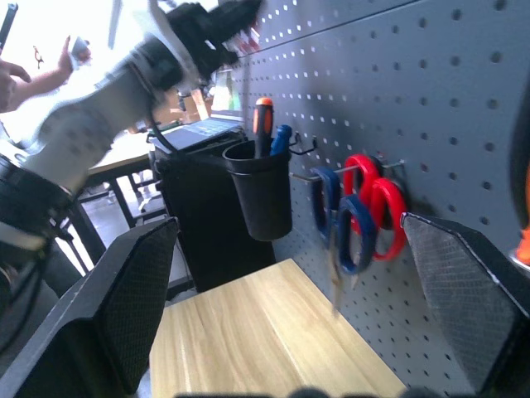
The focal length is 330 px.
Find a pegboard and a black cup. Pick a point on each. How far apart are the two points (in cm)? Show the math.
Pegboard: pixel (415, 82), depth ≈ 21.6 cm
Black cup: pixel (260, 178), depth ≈ 35.7 cm
Offset across the image ≈ 11.8 cm
Depth offset = 35.7 - 21.6 = 14.1 cm
Distance = sqrt(offset across the image^2 + depth offset^2) = sqrt(11.8^2 + 14.1^2) = 18.4 cm
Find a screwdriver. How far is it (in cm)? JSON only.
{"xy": [263, 111], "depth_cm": 37.2}
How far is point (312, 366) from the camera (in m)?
0.412
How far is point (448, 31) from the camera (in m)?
0.182
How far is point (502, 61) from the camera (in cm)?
16.0
